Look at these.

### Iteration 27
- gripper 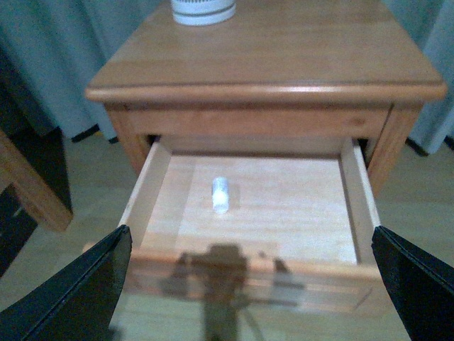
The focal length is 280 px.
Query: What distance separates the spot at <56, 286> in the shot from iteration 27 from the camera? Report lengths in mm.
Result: 69

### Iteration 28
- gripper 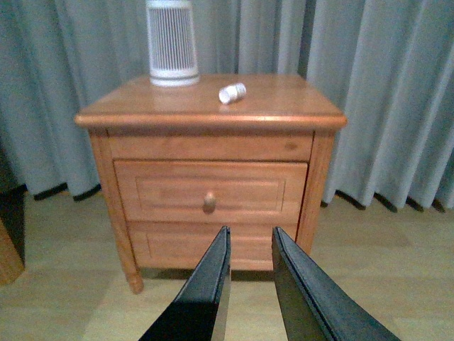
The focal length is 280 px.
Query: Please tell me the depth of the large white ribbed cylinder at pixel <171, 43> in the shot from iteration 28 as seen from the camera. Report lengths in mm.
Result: 656
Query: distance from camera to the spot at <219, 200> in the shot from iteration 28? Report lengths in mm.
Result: 594
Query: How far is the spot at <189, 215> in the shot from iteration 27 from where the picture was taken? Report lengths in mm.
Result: 497
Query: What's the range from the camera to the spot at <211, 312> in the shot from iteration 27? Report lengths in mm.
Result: 635
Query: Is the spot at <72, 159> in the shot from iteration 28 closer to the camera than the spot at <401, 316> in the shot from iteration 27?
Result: no
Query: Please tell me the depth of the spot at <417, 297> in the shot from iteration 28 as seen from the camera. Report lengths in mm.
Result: 749
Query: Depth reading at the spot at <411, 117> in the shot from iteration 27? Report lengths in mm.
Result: 379
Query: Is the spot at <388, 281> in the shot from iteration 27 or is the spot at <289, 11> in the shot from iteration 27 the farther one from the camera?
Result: spot at <289, 11> in the shot from iteration 27
